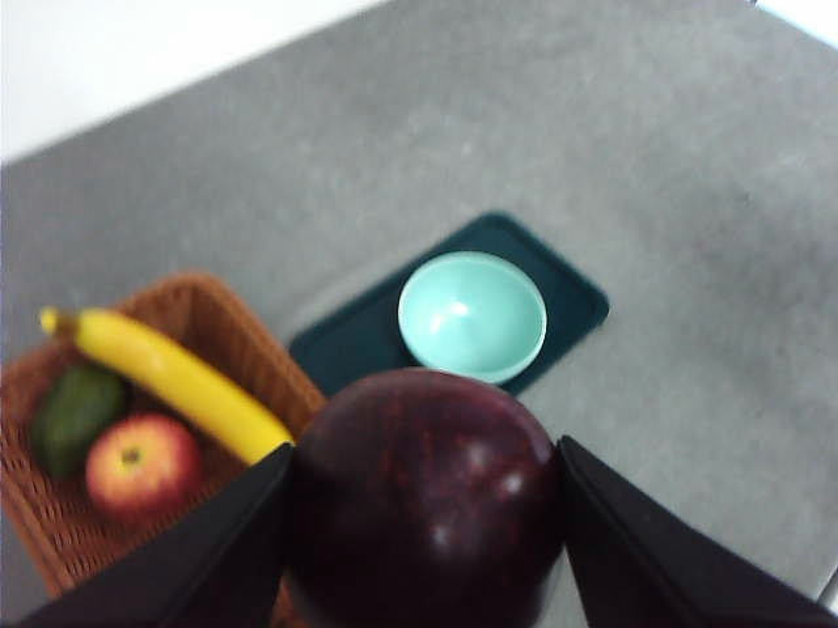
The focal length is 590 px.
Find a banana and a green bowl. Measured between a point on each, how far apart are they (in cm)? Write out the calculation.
Banana: pixel (169, 373), depth ≈ 43.0 cm
Green bowl: pixel (473, 315), depth ≈ 53.8 cm
Gap in the image plane ≈ 23.1 cm
Depth gap = 53.8 - 43.0 = 10.8 cm
Distance = √(gap in the image plane² + depth gap²) = √(23.1² + 10.8²) = 25.5 cm
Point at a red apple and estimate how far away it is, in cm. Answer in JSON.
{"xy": [142, 463], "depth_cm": 38.1}
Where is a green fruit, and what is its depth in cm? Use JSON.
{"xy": [75, 411], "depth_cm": 41.1}
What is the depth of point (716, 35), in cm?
82.1
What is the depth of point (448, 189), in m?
0.63
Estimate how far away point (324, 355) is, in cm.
51.2
